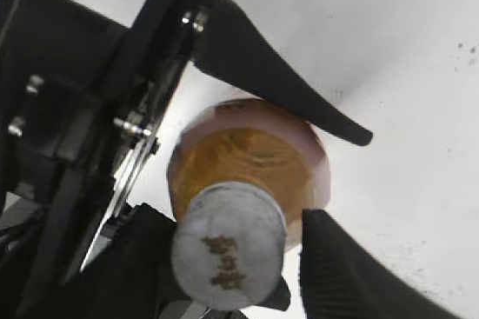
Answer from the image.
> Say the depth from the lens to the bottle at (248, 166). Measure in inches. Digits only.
5.6
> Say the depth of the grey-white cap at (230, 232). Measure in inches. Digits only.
4.2
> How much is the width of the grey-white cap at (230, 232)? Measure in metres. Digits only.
0.028
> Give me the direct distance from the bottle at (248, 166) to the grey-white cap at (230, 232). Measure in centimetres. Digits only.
3.9
